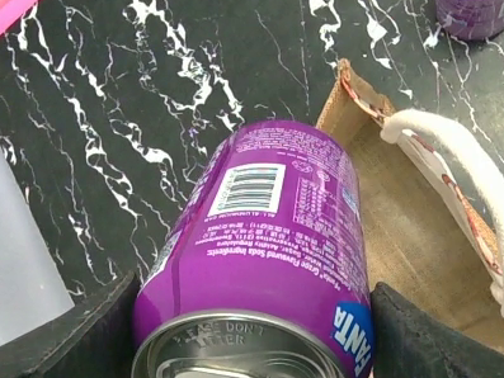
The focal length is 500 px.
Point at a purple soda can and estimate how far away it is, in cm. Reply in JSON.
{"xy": [253, 330], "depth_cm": 10.7}
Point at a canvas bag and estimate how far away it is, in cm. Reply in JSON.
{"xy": [431, 247], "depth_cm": 42.5}
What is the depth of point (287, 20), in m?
0.459
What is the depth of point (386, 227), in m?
0.437
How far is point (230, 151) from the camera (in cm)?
16.9
